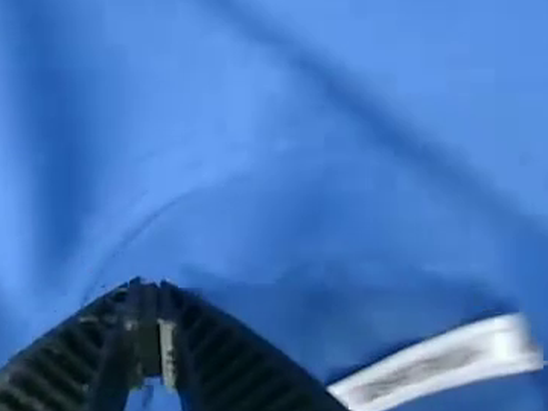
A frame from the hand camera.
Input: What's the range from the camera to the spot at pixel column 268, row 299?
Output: Looks like 0.133 m.
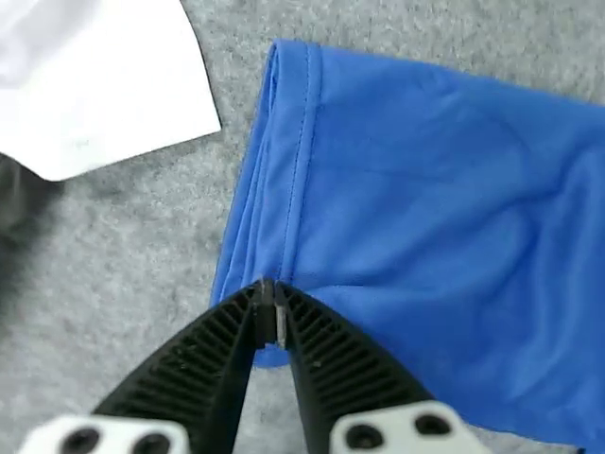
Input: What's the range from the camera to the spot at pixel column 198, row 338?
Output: Looks like 0.102 m.
